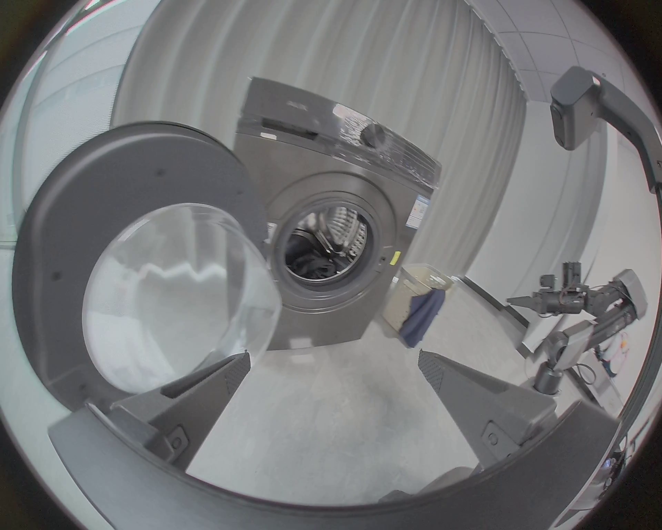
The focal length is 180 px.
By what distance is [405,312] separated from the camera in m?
0.914

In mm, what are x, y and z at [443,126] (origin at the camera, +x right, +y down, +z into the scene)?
(800, -971, 929)

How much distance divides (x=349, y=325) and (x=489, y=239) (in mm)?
2378

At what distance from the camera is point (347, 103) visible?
712 mm

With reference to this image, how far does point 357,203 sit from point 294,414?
0.689 meters

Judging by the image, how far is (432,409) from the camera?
1.889ft

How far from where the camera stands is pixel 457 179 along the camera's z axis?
1232 millimetres

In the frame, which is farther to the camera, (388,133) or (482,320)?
(482,320)

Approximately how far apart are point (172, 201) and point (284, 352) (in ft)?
2.294

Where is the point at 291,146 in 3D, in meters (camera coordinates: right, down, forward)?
(-0.082, -0.247, 0.329)

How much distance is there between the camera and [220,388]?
67 mm

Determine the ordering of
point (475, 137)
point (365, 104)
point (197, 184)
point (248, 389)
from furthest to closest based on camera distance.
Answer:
point (475, 137)
point (365, 104)
point (248, 389)
point (197, 184)

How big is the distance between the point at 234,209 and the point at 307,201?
207 millimetres

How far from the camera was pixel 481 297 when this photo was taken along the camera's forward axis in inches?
75.59

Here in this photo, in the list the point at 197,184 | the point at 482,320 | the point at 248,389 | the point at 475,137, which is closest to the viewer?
the point at 197,184

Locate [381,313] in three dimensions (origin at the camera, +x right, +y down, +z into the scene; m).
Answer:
(0.321, 0.310, 1.075)

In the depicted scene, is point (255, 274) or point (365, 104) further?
point (365, 104)

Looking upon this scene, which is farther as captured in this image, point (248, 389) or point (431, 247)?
point (431, 247)

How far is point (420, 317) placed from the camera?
2.684ft

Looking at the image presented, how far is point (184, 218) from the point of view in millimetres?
160

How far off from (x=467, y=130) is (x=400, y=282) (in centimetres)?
137.9

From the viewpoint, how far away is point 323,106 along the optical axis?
0.300 meters

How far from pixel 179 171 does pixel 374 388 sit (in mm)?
859
